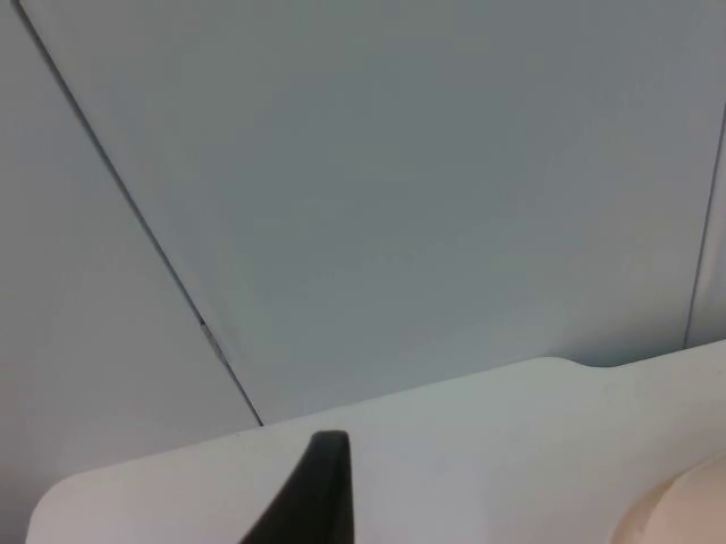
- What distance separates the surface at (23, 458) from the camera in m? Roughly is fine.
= 0.62
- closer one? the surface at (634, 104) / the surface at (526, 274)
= surface at (634, 104)
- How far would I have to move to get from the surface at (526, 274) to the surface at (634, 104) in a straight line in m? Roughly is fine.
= 0.15
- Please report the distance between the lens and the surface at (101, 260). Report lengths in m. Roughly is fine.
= 0.48
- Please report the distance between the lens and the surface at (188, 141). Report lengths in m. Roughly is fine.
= 0.42
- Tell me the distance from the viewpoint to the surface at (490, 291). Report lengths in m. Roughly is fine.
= 0.56
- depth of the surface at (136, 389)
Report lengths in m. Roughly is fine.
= 0.58
